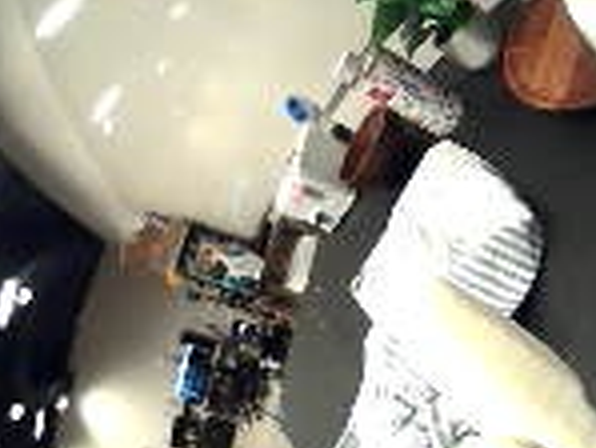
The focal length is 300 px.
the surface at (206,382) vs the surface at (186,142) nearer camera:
the surface at (186,142)
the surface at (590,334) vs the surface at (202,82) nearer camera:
the surface at (590,334)
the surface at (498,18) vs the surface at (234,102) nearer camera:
the surface at (498,18)
